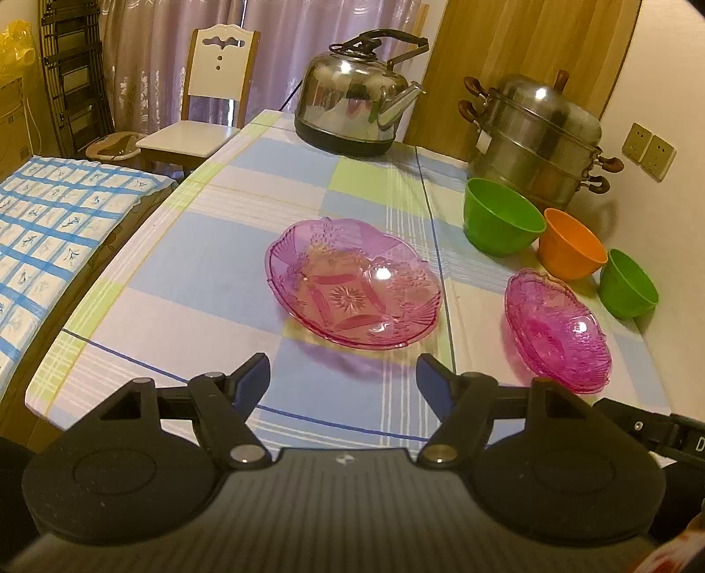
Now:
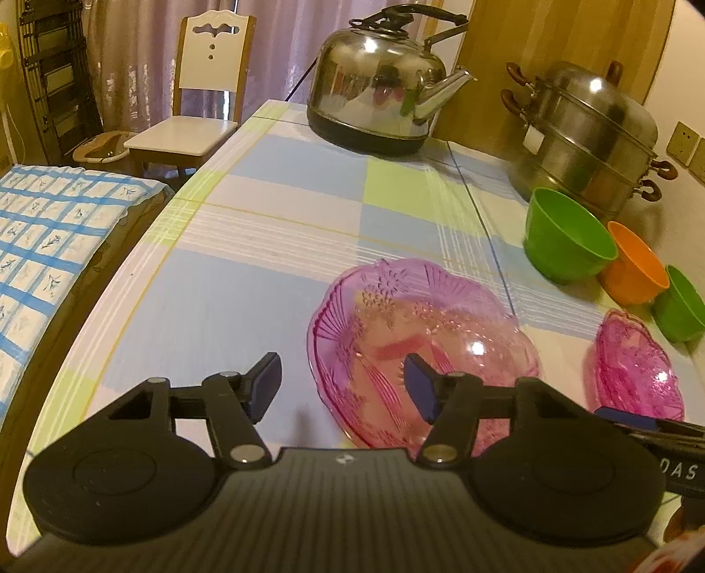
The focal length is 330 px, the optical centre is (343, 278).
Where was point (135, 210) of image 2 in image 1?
[147, 199]
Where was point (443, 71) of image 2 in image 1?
[406, 86]
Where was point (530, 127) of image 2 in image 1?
[482, 131]
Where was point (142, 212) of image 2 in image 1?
[153, 203]
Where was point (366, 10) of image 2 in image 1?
[361, 28]
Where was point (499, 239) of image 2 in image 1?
[441, 220]
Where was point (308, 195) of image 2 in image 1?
[286, 182]
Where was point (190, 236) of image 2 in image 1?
[196, 204]
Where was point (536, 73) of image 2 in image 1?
[493, 85]
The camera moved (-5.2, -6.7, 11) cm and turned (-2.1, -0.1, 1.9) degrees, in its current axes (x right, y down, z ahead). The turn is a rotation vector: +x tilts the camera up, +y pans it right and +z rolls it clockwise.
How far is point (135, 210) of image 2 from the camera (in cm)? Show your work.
Match in image 1: (147, 199)
Lens distortion: too large to triangulate
Depth: about 71.9 cm
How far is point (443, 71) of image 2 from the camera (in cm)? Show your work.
Match in image 1: (406, 86)
Lens distortion: too large to triangulate
Depth: about 42.6 cm
